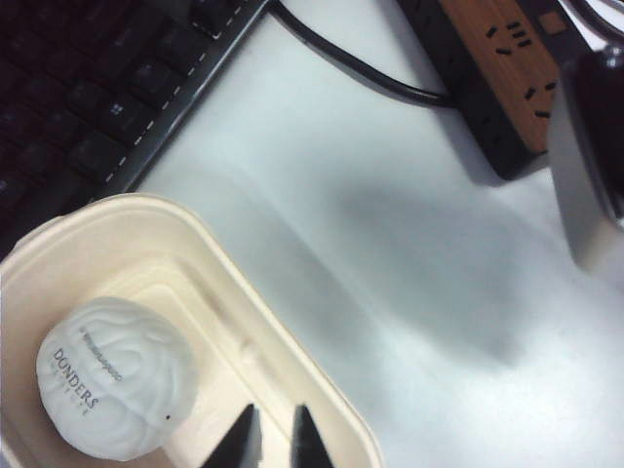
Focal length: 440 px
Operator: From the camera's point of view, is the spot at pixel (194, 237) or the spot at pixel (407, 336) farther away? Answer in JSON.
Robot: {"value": "spot at pixel (407, 336)"}
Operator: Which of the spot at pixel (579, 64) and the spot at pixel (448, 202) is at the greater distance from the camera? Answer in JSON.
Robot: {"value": "spot at pixel (448, 202)"}
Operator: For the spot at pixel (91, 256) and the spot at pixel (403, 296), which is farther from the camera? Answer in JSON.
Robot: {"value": "spot at pixel (403, 296)"}
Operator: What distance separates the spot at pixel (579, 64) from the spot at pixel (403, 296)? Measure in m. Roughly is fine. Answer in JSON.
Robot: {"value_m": 0.15}
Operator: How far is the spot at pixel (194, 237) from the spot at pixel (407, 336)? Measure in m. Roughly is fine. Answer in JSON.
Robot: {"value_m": 0.12}
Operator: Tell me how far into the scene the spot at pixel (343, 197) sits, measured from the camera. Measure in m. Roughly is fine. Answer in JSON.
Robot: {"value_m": 0.26}
